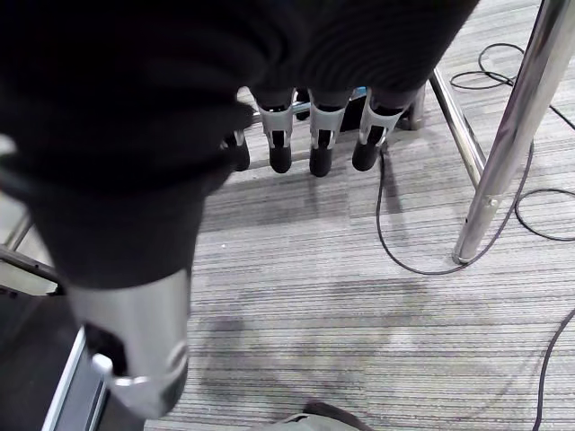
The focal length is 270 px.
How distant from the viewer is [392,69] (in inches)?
2.90

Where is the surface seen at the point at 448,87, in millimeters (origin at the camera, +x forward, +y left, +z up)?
(476, -292, 240)

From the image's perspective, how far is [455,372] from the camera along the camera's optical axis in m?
0.45

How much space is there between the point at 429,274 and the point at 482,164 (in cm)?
24.9

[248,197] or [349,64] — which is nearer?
[349,64]

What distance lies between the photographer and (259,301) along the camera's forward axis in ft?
2.03

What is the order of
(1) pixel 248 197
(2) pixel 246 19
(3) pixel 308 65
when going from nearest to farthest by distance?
(2) pixel 246 19
(3) pixel 308 65
(1) pixel 248 197

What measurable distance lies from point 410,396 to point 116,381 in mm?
519

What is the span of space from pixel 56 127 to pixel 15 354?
2.391 ft

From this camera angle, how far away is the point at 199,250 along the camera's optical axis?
2.453 feet

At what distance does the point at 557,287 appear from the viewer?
46.7cm

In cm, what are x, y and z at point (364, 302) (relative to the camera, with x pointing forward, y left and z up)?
(55.2, -16.9, -15.6)

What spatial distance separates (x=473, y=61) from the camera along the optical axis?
32.76 inches

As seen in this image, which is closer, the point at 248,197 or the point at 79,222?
the point at 79,222

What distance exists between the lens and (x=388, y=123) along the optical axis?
128mm

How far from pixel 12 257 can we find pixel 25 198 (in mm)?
768

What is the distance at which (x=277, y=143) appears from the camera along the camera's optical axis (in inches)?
6.29

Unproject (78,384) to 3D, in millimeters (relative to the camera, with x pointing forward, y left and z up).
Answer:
(459, 344, -272)

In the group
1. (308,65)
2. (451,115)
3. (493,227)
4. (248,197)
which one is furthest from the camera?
(248,197)

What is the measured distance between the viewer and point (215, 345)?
59.4 cm

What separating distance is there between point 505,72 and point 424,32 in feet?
3.32

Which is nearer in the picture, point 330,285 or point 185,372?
point 185,372

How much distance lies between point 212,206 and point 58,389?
52.5 cm
